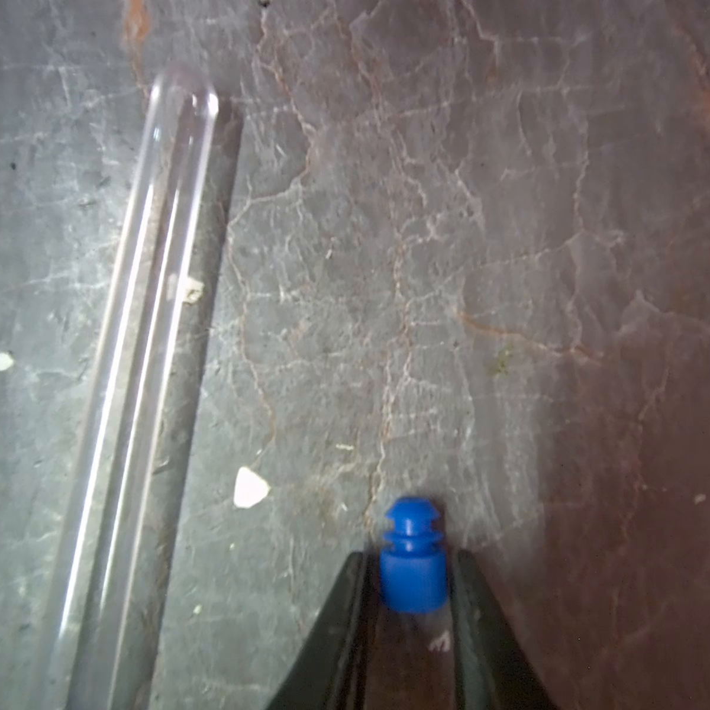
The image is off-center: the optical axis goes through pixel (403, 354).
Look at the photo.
Determine the 3D coordinates of the blue stopper in the camera frame, defined as x right, y down, z forward, and express them in mm. -> 2, 43, 88
Tell me the x, y and z of the test tube as seen from the camera, in mm, with x right, y down, z forward. -> -74, 69, 90
